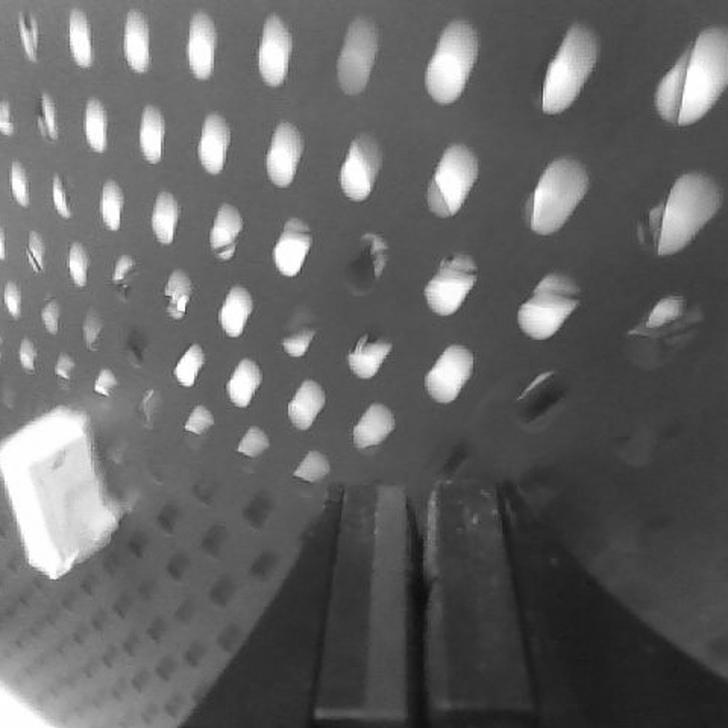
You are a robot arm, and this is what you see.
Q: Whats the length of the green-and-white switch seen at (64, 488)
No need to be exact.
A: Roughly 4 centimeters.
